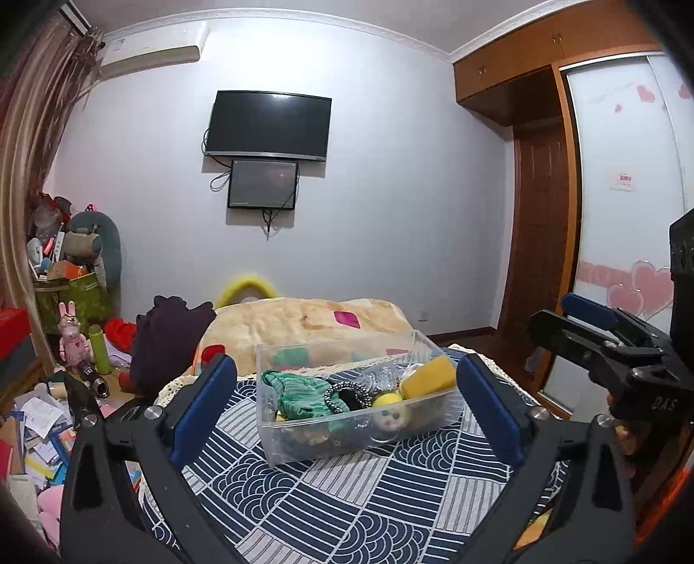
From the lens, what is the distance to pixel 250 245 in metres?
1.530

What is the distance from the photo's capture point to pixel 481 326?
7.641ft

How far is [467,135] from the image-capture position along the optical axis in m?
1.847

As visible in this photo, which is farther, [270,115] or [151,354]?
[270,115]

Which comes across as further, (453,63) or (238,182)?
(453,63)

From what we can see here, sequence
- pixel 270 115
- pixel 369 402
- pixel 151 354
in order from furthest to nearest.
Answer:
pixel 270 115 → pixel 151 354 → pixel 369 402

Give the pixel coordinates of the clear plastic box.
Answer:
[347,438]

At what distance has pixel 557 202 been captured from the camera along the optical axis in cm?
158.8

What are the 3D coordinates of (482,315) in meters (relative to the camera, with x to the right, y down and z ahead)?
(1.288, 0.327, 2.294)

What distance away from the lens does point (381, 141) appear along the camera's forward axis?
5.377 ft

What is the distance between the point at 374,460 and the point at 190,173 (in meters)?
1.667

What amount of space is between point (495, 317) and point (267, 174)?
2.335 m

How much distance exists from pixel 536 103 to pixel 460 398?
2.294 m

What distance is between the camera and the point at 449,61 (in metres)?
1.658

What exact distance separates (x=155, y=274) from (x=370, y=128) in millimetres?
1697

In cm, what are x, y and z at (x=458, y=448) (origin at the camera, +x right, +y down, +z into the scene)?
(13.6, 20.4, 25.7)

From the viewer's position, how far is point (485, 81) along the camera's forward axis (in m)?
1.393

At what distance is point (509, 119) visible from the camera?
1.794m
